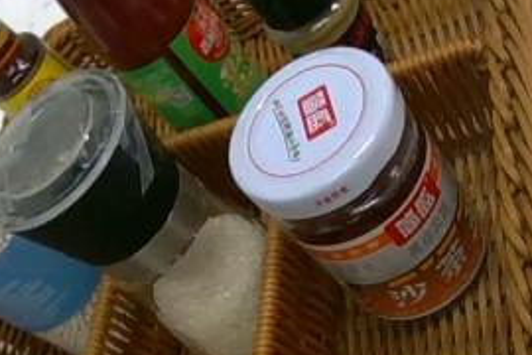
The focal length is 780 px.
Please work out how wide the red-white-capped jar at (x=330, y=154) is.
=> 2.2 in.
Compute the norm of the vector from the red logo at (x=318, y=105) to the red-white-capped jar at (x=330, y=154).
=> 0.9 in.
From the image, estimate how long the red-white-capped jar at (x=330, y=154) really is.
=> 4.1 in.
